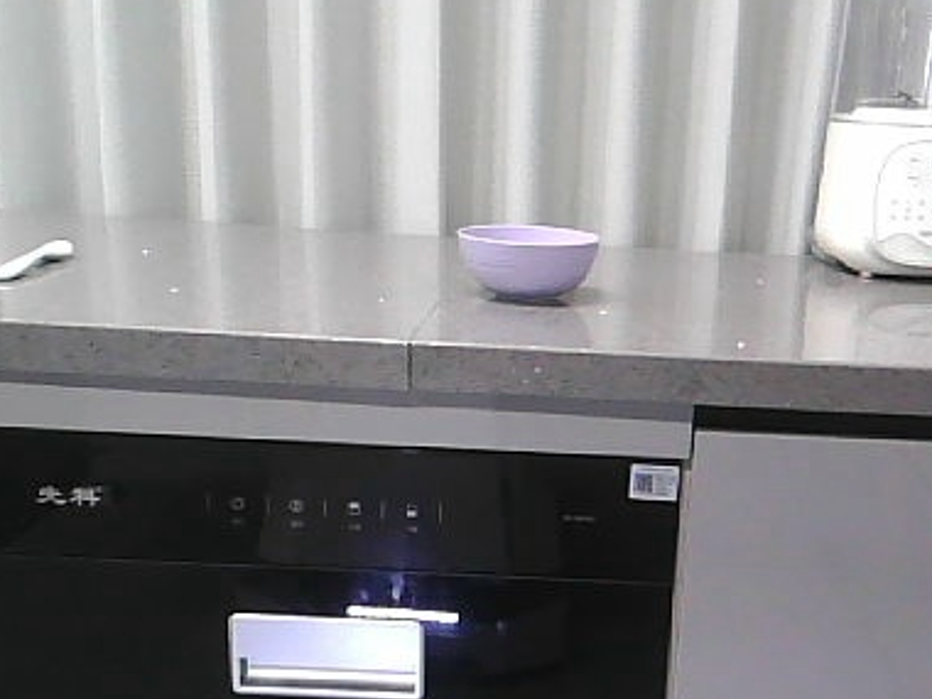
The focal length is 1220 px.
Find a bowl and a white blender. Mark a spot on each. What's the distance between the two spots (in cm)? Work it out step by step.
Bowl: at (518, 261), depth ≈ 110.0 cm
White blender: at (920, 138), depth ≈ 131.8 cm
Gap in the image plane ≈ 45.1 cm
Depth gap = 131.8 - 110.0 = 21.8 cm
Straight-line distance = sqrt(gap in the image plane^2 + depth gap^2) = sqrt(45.1^2 + 21.8^2) = 50.1 cm
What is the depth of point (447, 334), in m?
0.986
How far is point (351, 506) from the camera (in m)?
1.018
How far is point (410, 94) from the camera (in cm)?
150.8
